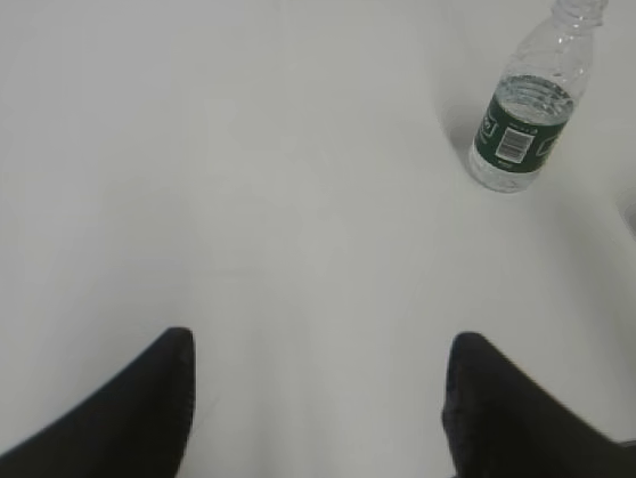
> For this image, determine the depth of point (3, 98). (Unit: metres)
Maybe 0.50 m.
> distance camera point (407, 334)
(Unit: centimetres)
About 39 cm.
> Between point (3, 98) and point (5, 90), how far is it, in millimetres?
That's roughly 11 mm.
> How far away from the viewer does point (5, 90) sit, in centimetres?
Its depth is about 51 cm.
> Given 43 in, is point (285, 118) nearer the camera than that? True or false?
True
